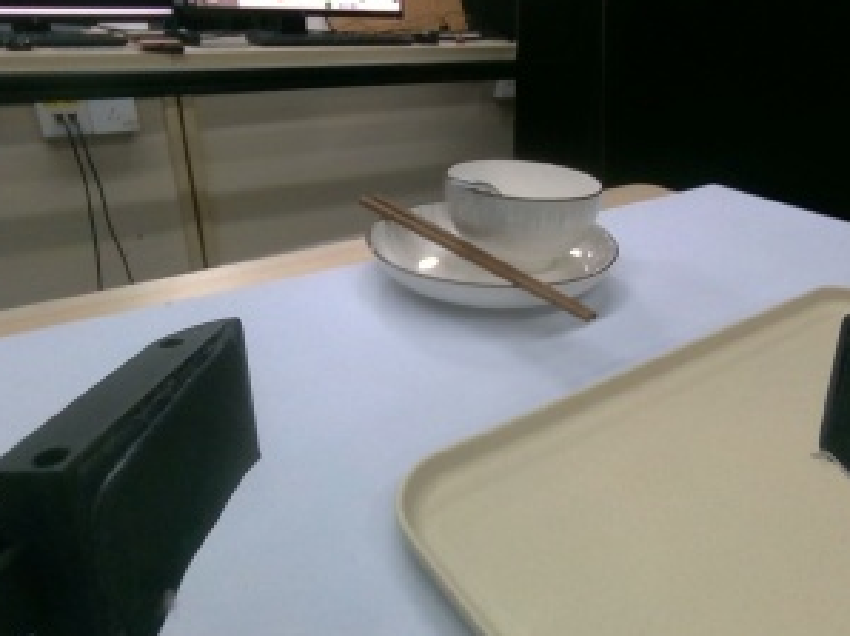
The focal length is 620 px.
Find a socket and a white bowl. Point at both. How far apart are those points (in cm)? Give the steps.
Socket: at (104, 115), depth ≈ 126.2 cm
White bowl: at (520, 203), depth ≈ 40.0 cm
Difference in the image plane ≈ 85.6 cm
Depth difference = 126.2 - 40.0 = 86.2 cm
Total distance = sqrt(difference in the image plane^2 + depth difference^2) = sqrt(85.6^2 + 86.2^2) = 121.5 cm
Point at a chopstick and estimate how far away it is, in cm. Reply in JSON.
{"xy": [546, 295], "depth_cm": 36.6}
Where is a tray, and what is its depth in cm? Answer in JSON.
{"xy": [646, 517], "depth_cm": 24.8}
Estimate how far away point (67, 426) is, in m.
0.063
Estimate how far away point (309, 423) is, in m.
0.301
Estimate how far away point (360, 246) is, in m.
0.573
